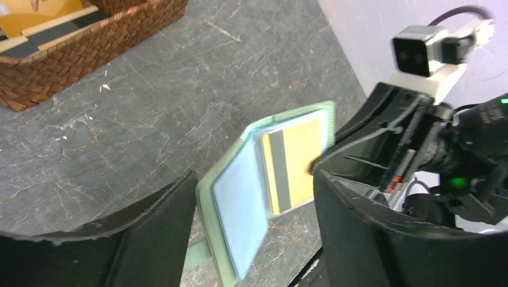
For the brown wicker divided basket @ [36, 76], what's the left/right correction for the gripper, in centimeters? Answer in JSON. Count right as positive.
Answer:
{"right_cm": -17.9}
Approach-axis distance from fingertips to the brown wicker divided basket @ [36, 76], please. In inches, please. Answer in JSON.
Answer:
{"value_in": 3.8}
